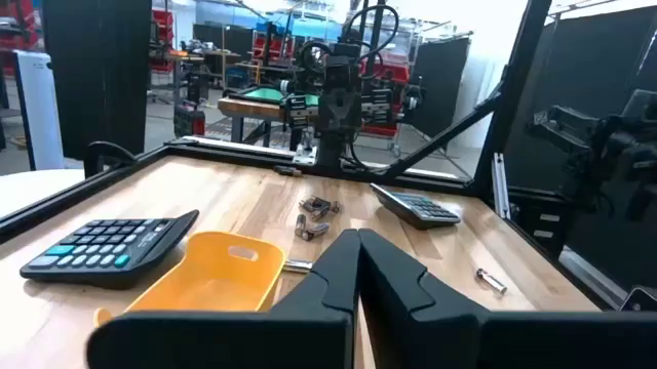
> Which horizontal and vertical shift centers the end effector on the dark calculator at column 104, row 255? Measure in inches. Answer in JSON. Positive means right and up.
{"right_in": -9.7, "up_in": -5.0}
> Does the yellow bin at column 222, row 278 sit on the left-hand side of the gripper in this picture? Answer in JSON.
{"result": true}
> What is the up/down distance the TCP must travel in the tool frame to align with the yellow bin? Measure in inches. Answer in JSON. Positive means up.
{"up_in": -6.4}
